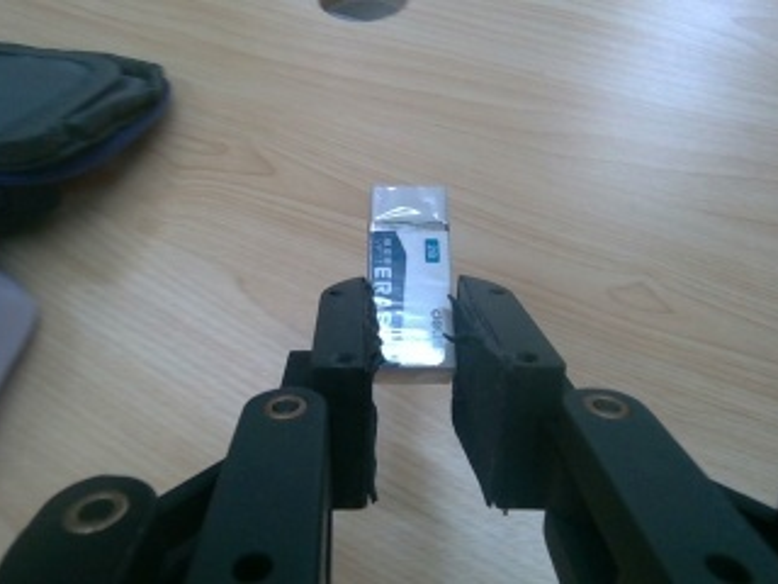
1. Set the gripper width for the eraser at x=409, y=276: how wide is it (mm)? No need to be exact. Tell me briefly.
17 mm wide.
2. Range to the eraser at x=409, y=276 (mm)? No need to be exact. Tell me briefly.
Approximately 108 mm.
